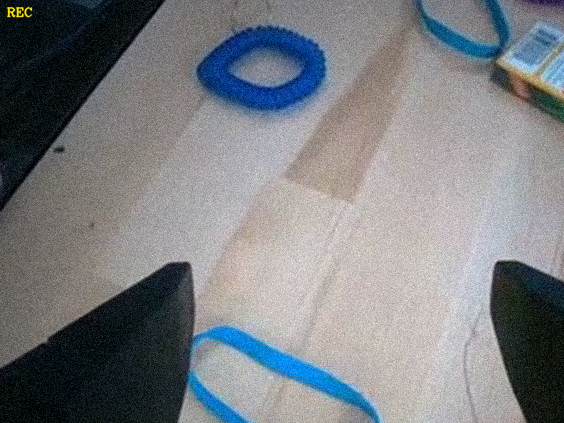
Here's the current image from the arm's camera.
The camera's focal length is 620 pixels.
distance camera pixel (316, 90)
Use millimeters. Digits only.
283
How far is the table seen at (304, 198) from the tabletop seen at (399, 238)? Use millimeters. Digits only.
42
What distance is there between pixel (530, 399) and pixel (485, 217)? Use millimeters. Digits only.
163
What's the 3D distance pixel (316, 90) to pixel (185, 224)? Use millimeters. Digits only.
88
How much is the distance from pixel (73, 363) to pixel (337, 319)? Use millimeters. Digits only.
169
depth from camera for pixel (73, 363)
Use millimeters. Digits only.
69
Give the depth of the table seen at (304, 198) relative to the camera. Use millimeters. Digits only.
256
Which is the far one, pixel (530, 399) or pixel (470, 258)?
pixel (470, 258)
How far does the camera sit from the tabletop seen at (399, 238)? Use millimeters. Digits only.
245
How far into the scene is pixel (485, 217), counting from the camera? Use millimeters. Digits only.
248
